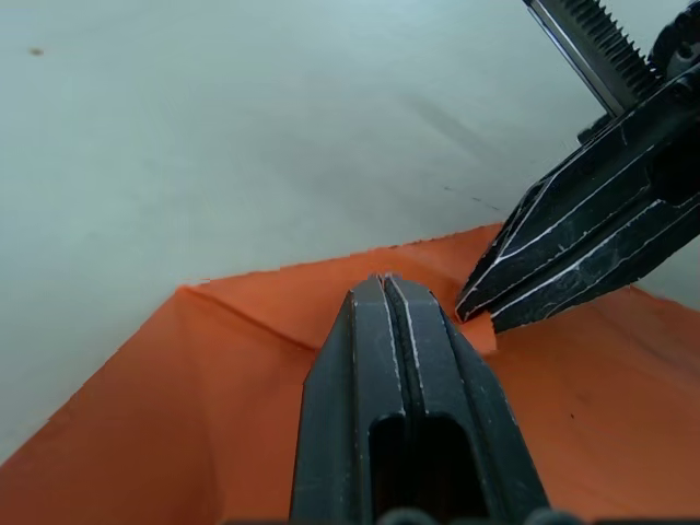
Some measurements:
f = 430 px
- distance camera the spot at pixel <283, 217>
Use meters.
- 0.129 m.
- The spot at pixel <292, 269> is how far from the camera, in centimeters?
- 11.8 cm.
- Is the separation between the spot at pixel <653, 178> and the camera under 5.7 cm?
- No.
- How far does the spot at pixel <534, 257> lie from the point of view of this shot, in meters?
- 0.097 m.
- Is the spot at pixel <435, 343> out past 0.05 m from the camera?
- Yes.
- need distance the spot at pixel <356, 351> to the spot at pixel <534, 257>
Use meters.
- 0.053 m.
